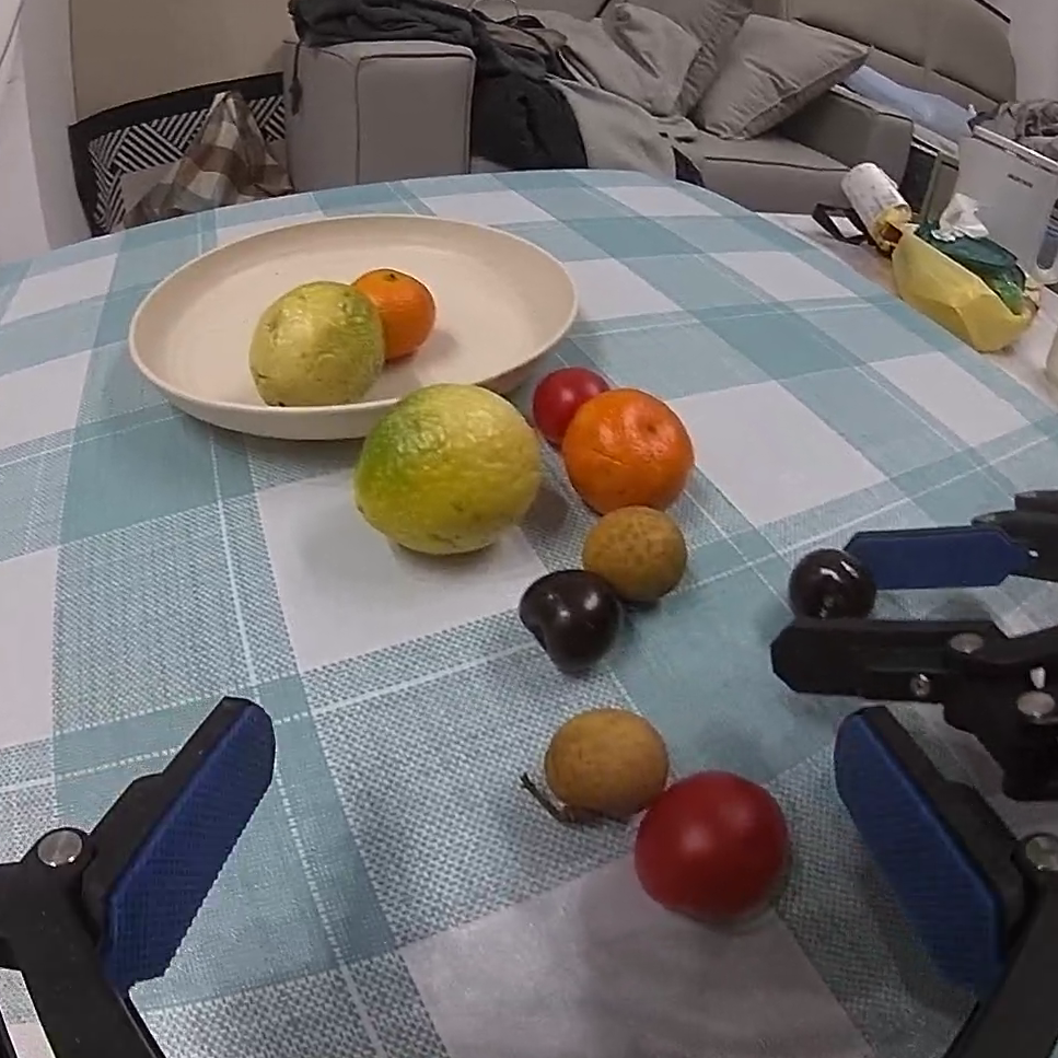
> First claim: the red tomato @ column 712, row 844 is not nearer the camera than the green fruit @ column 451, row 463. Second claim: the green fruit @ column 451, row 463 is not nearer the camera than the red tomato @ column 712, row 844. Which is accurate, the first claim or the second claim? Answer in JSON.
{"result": "the second claim"}
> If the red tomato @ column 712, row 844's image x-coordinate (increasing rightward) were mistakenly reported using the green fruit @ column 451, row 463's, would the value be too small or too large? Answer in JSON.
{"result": "too small"}
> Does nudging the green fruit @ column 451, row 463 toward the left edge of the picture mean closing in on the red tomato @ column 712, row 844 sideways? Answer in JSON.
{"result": "no"}
